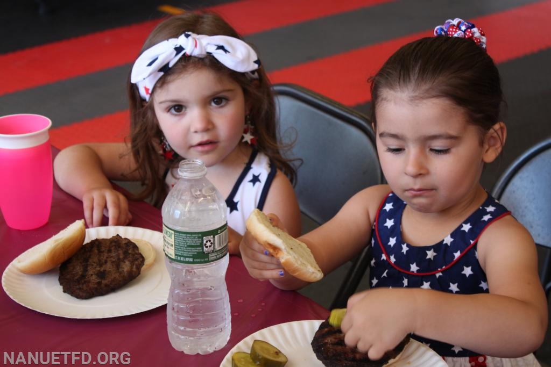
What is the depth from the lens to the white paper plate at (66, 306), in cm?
110.0
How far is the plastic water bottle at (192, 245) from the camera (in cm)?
108.3
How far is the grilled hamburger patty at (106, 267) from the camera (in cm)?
112.8
